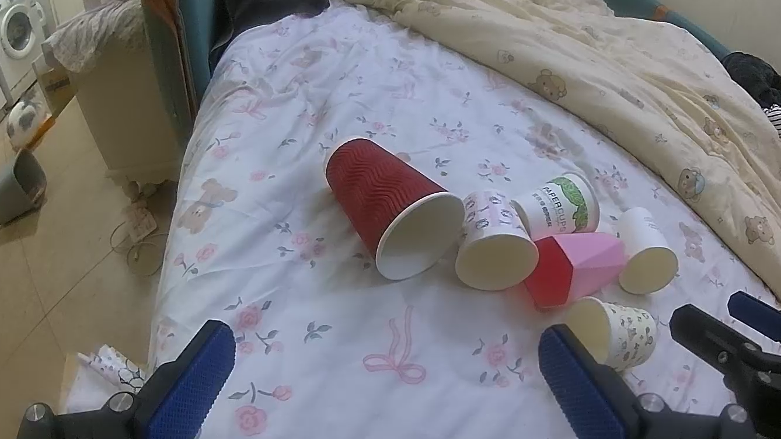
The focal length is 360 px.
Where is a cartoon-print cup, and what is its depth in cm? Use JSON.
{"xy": [498, 254], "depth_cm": 28.2}
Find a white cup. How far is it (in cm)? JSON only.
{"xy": [651, 267], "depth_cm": 29.8}
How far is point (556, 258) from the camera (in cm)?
27.7
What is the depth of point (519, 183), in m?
0.418
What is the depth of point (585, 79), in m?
0.493
